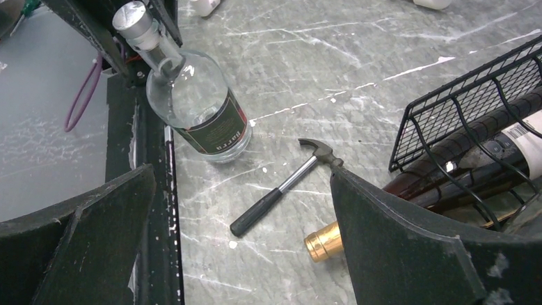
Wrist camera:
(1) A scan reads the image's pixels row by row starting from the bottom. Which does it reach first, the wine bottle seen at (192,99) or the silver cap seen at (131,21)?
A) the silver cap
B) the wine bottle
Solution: B) the wine bottle
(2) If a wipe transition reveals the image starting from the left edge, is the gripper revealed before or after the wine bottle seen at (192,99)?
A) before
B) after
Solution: B) after
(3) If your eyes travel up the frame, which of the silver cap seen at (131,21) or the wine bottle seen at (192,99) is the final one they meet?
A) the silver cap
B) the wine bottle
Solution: A) the silver cap
